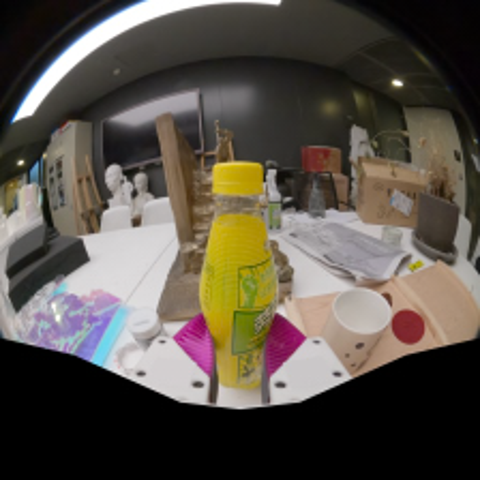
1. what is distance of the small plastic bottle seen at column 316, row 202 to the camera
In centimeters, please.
Roughly 78 cm
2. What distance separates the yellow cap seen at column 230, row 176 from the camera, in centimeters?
Roughly 9 cm
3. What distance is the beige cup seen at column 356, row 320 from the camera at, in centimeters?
Roughly 22 cm
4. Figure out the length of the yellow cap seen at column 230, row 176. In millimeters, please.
Roughly 27 mm
